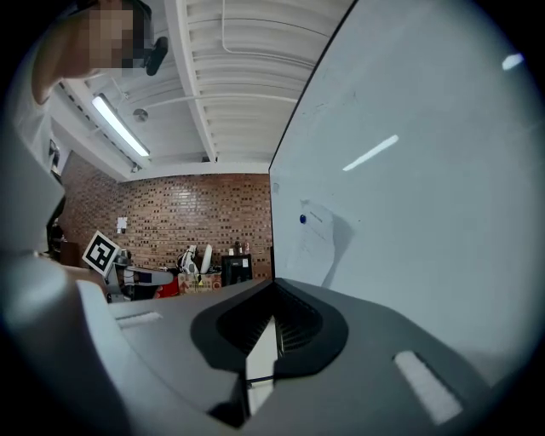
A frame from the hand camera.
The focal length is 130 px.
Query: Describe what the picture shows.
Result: A wide-angle view over a gripper shows a large white board with a sheet of paper on it at the right, a person at the upper left, and a cluttered area in front of a brick wall in the background.
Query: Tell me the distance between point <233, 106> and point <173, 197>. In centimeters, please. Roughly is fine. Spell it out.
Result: One hundred seventy-seven centimetres
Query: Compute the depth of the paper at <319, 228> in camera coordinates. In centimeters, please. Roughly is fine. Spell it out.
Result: Thirty-three centimetres
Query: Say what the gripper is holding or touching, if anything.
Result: A narrow white shape is visible between the gripper's fingers, but it is unclear whether they are holding it.
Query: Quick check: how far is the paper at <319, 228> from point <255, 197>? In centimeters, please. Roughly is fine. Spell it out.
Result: One hundred eighty-eight centimetres
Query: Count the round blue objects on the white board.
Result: There is one round blue object on the white board.
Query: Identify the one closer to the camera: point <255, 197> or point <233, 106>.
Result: Point <233, 106>
